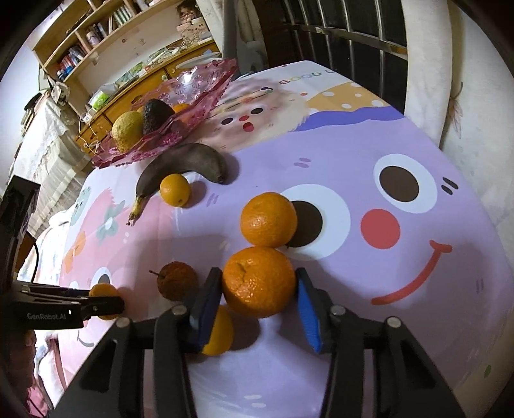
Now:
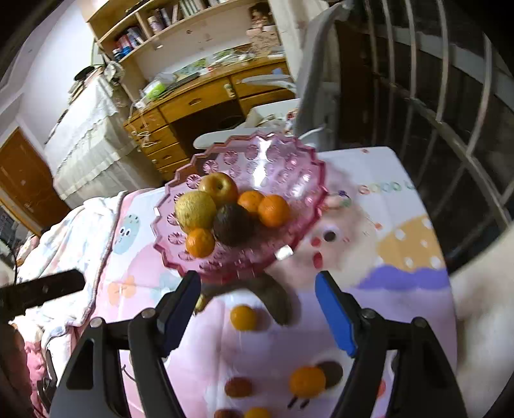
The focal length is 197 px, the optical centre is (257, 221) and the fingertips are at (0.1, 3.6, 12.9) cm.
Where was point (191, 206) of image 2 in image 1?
[122, 119]
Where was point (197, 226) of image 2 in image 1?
[128, 133]
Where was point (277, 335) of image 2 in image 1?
[217, 196]
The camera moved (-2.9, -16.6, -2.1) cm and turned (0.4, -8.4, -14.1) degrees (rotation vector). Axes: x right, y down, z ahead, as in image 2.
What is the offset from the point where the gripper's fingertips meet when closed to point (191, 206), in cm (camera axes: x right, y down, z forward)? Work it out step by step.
Match in image 1: (122, 119)
Lens distortion: too large to triangulate
Estimated depth ≈ 25.3 cm
Right of the camera ≈ -8.9 cm
Down from the camera ≈ -2.0 cm
Offset = (right, down, depth) − fingertips = (-8.9, -2.0, 25.3) − (0.1, 3.6, 12.9) = (-9.0, -5.6, 12.4) cm
Between the fingers? no
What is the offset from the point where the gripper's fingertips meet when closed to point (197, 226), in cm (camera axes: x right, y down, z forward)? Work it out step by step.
Match in image 1: (128, 133)
Lens distortion: too large to triangulate
Estimated depth ≈ 25.8 cm
Right of the camera ≈ -8.2 cm
Down from the camera ≈ 0.7 cm
Offset = (right, down, depth) − fingertips = (-8.2, 0.7, 25.8) − (0.1, 3.6, 12.9) = (-8.3, -2.9, 12.9) cm
Between the fingers? no
